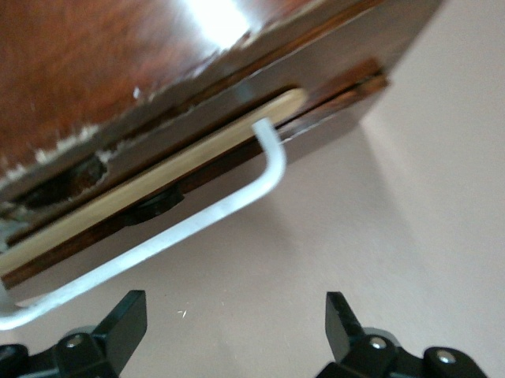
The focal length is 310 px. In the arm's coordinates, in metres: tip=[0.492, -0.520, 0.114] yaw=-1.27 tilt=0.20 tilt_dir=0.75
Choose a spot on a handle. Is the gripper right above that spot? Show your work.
Handle: at (14, 315)
Spot straight below the gripper: (256, 269)
Error right in the image ≈ -0.100 m
Error up in the image ≈ 0.004 m
Image right, in the arm's axes = (cos(yaw), sin(yaw)) = (cos(-1.27), sin(-1.27)) = (0.296, -0.955)
Image up, in the arm's axes = (-sin(yaw), cos(yaw)) = (0.955, 0.296)
Move = error right × image right + error up × image up = -0.100 × (0.296, -0.955) + 0.004 × (0.955, 0.296) = (-0.026, 0.097) m
Goal = tip + move = (0.492, -0.520) + (-0.026, 0.097) = (0.466, -0.423) m
Length of the move = √((-0.026)² + 0.097²) = 0.100 m
Lined up (within 0.02 m)? 0.100 ≥ 0.02, so no
